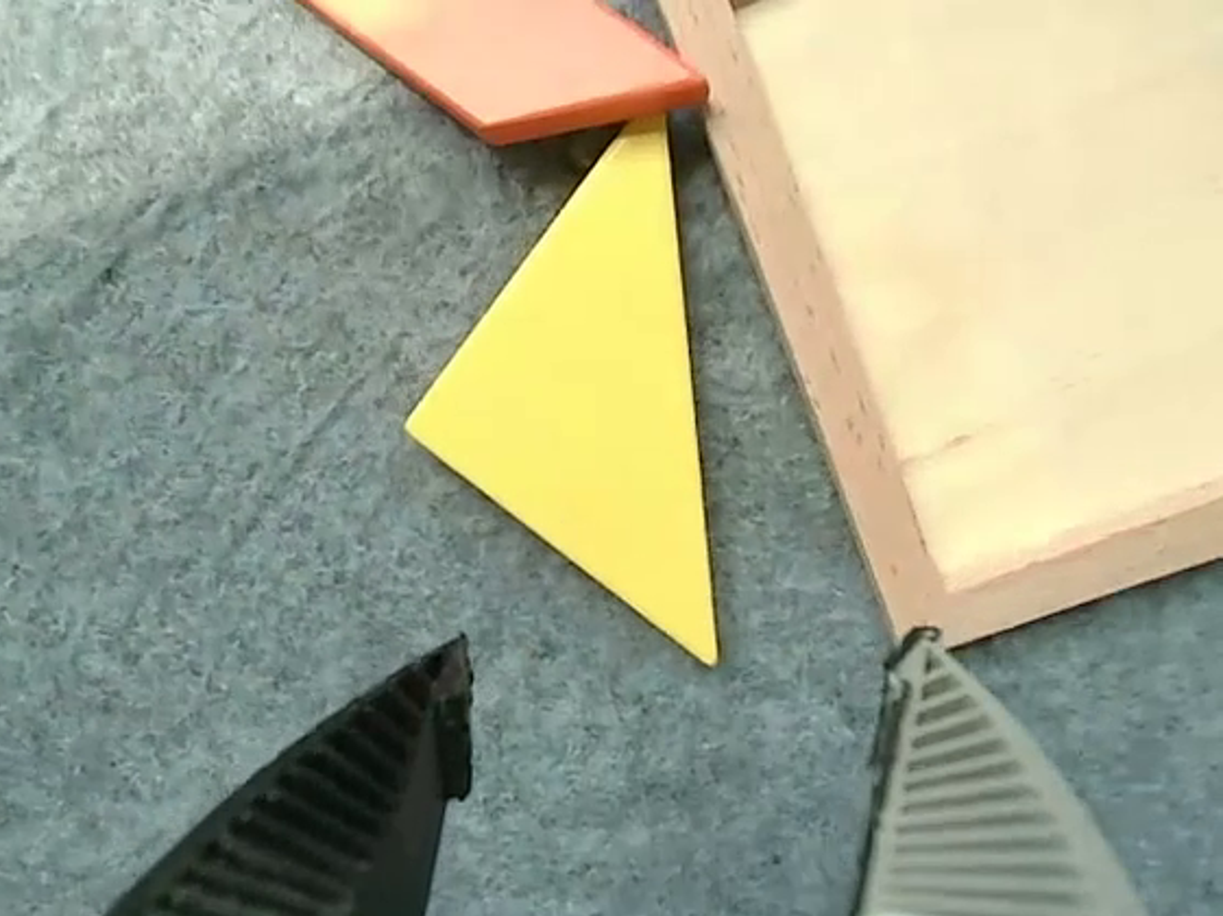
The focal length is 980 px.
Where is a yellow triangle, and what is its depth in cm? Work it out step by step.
Pixel: (561, 408)
Edge pixels: (410, 418), (692, 390)
Size in the image = sqrt((692 - 410)^2 + (418 - 390)^2) = 283 px
True size: about 4.8 cm
Depth = focal length * true size / size in the image = 980 * 4.8 / 283 = 16.6 cm
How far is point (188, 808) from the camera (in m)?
0.198
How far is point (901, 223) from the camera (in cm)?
15.8
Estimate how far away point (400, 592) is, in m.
0.183
